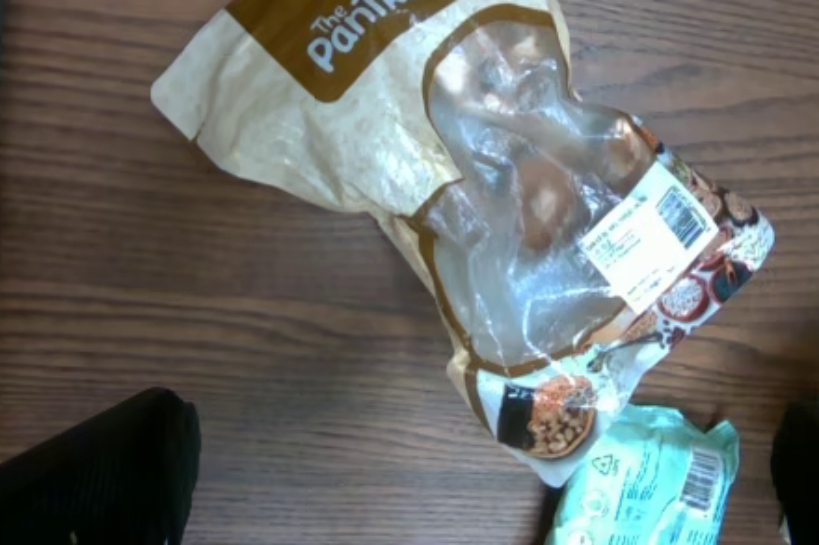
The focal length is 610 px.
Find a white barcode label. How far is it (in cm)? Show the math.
Pixel: (641, 246)
Opposite edges: (609, 279), (691, 195)
Size in the image = √((691 - 609)² + (279 - 195)²) = 117 px
Physical size ≈ 4.6 cm
Distance from the camera = focal length × physical size / size in the image = 610 × 4.6 / 117 = 24.0 cm
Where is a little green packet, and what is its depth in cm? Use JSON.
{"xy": [650, 482], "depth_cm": 25.8}
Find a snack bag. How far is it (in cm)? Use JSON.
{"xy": [369, 90], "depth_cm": 20.0}
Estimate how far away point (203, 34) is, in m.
0.22
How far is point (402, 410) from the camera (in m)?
0.26
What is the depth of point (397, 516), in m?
0.26
